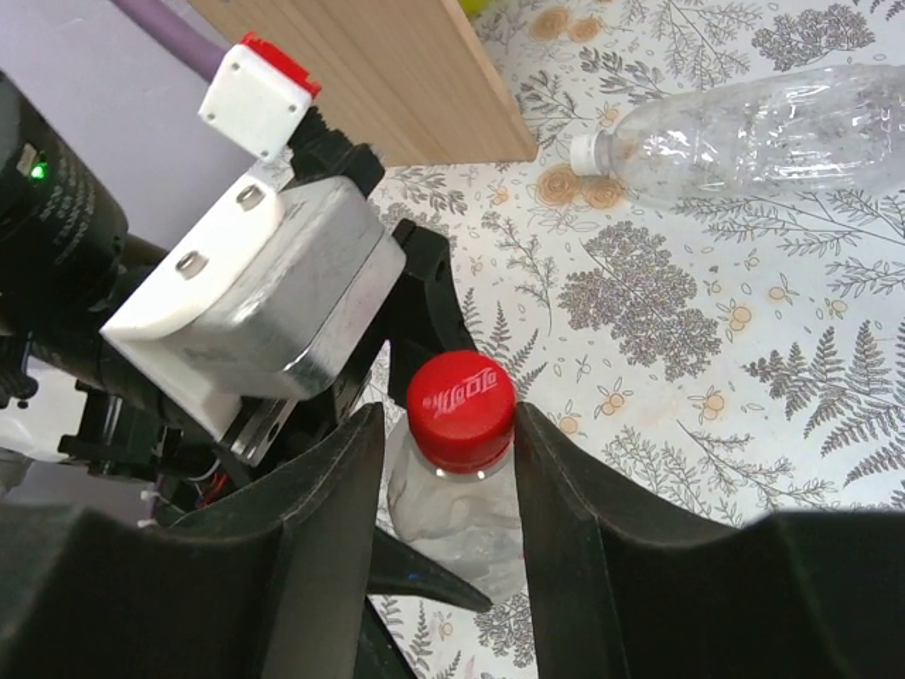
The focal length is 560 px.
Which of these two is further from the camera: the red cap at (460,399), the bottle cap at (588,159)?
Answer:
It's the bottle cap.
Tell me the width of the bottle cap at (588,159) in the real world.
Answer:
I'd say 2.5 centimetres.
